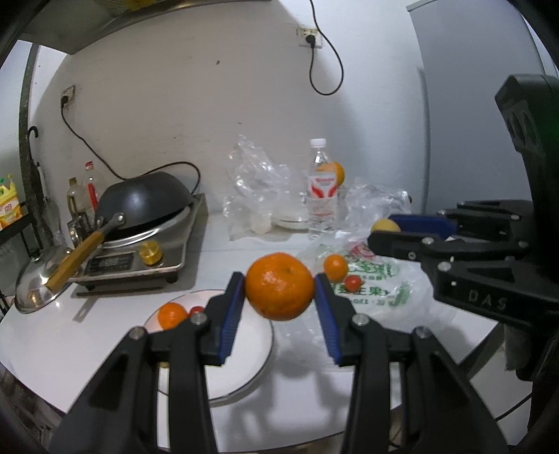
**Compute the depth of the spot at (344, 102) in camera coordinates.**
about 671 mm

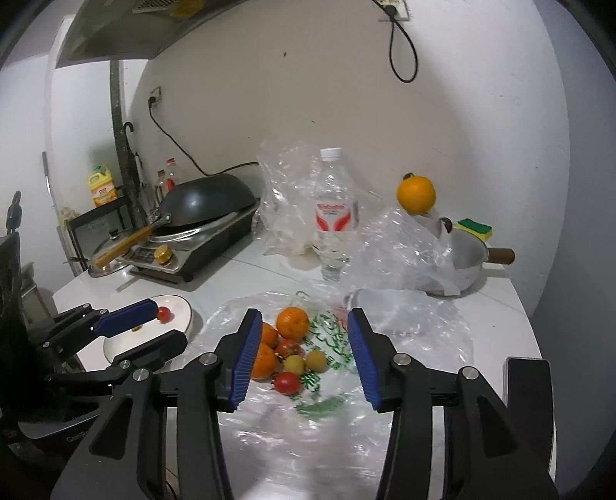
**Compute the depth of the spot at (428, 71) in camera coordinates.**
about 406 mm

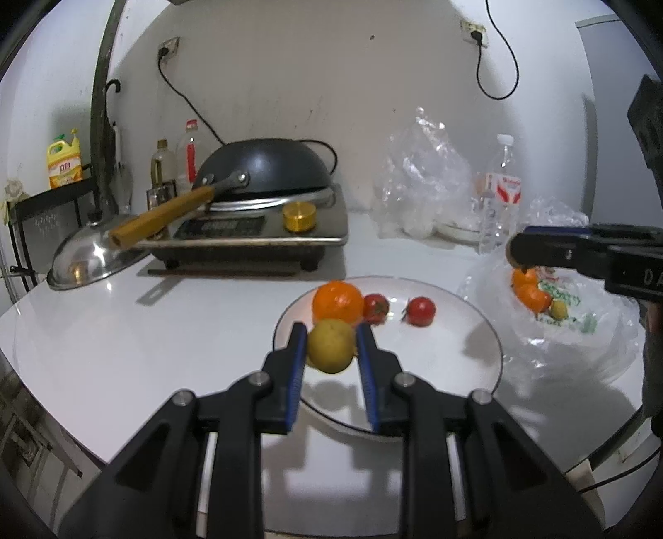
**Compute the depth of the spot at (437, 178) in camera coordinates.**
about 381 mm

